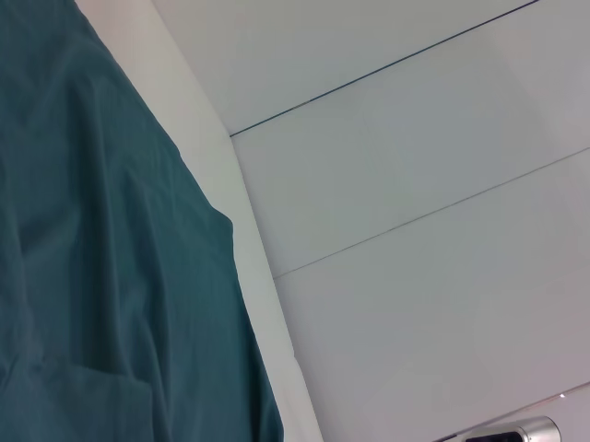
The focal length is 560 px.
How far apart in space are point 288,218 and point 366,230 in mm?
168

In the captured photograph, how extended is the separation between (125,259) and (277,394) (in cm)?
37.8

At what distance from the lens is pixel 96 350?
0.311m

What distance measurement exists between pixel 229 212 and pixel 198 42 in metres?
0.384

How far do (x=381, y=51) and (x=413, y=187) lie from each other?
0.329 metres

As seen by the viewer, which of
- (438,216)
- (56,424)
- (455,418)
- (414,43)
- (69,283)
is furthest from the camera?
(414,43)

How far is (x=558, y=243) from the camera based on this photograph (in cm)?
97.7

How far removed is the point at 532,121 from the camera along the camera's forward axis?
3.643ft

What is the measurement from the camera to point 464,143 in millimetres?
1128

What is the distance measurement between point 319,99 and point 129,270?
0.942m

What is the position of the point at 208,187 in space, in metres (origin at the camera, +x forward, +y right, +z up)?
(0.841, -0.121, 0.056)

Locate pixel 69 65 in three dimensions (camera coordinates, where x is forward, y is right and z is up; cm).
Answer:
(46.1, -17.8, 13.0)

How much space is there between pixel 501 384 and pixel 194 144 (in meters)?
0.610

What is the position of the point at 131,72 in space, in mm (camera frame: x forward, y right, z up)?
(672, -188, 182)

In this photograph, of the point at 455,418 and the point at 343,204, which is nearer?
the point at 455,418

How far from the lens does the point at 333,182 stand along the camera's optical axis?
117.1 centimetres

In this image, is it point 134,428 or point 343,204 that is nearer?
point 134,428

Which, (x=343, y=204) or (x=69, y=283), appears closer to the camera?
(x=69, y=283)

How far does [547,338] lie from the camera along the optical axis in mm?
905

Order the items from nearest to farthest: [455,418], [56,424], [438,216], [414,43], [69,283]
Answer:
[56,424]
[69,283]
[455,418]
[438,216]
[414,43]

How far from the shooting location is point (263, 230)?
1.162 m

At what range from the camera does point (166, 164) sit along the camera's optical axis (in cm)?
64.2

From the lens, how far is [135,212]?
0.475 meters
